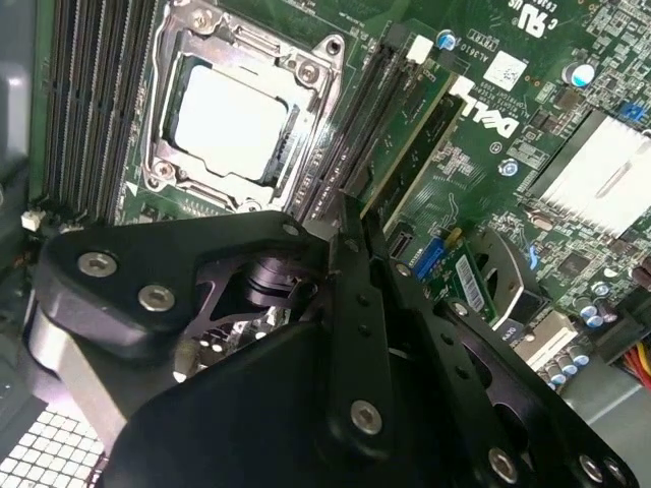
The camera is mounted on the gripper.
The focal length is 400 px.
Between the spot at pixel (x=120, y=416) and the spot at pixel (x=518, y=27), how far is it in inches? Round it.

7

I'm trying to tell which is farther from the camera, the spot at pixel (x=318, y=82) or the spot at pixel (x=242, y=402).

spot at pixel (x=318, y=82)

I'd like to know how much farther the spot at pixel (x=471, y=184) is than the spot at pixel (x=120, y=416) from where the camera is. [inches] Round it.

5

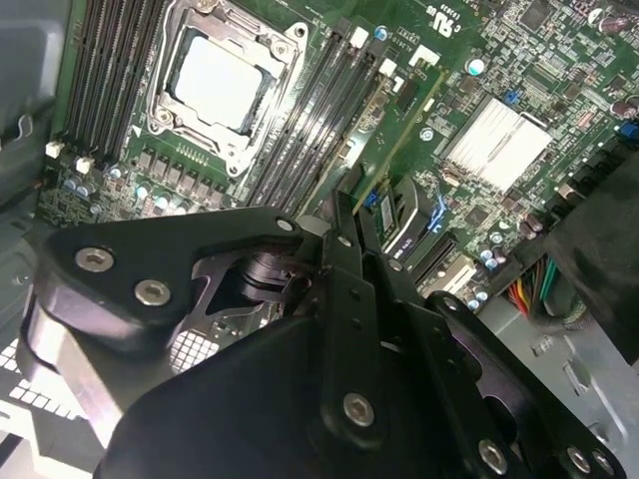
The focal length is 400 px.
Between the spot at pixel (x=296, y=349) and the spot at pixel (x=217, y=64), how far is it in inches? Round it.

8

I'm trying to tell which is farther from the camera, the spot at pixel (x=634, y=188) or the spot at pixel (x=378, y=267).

spot at pixel (x=634, y=188)

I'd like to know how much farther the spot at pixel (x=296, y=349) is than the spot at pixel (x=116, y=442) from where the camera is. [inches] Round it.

1

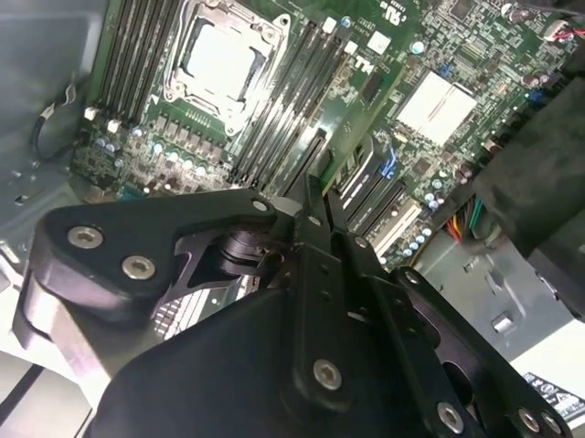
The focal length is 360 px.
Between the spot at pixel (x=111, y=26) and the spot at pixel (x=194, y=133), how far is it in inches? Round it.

4

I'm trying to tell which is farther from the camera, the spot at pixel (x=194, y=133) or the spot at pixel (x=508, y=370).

spot at pixel (x=194, y=133)

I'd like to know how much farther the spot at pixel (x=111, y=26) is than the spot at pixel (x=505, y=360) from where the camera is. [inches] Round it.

7

